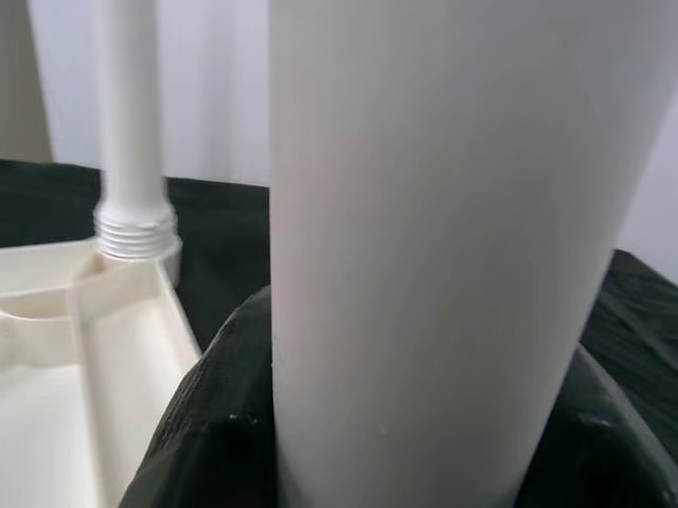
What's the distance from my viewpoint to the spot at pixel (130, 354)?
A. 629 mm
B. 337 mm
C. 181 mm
B
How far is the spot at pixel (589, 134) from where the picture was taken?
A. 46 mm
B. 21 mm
A
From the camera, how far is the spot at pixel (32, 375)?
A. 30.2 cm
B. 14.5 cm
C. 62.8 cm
A
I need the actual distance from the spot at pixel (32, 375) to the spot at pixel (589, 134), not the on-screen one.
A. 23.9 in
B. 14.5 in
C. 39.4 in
B
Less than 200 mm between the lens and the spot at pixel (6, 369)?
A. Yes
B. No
B
